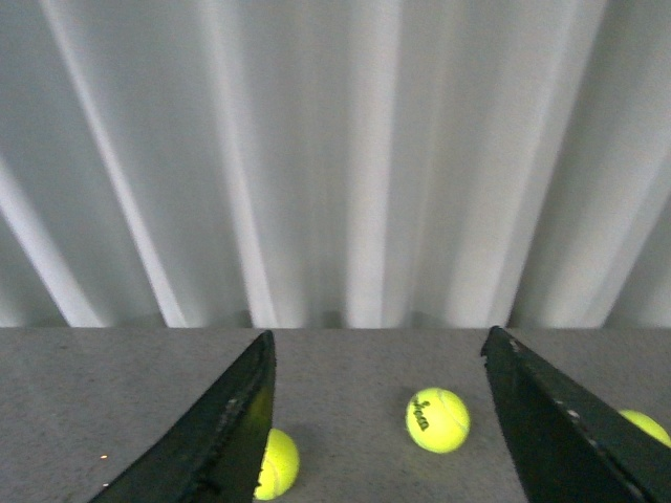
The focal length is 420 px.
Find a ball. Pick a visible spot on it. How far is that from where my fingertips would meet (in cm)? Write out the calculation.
Where the fingertips would meet: pixel (371, 345), depth ≈ 10.2 cm
Ball: pixel (436, 414), depth ≈ 45.4 cm
Forward = object depth - fingertip depth = 45.4 - 10.2 = 35.2 cm
Right of the fingertips ≈ 10.1 cm
Down from the fingertips ≈ 15.0 cm
Straight-line distance = sqrt(forward^2 + right^2 + down^2) = sqrt(35.2^2 + 10.1^2 + 15.0^2) = 39.6 cm
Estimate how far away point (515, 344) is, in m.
0.09
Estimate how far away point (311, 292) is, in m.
0.59
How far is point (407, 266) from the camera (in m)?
0.55
